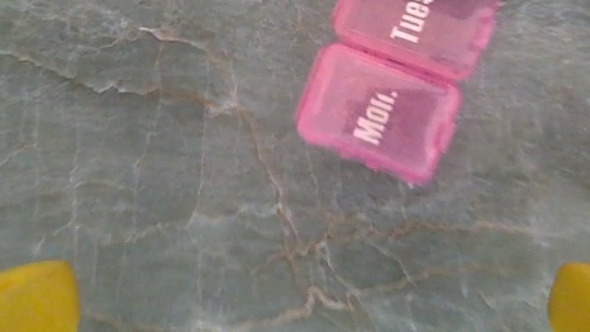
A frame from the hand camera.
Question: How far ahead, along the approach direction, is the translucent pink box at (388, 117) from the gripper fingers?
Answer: About 1.8 in, forward only.

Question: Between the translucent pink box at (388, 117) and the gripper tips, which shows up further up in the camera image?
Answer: In the camera image, the translucent pink box at (388, 117) appears further up.

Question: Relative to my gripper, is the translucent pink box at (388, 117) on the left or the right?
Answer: Right, that's it.

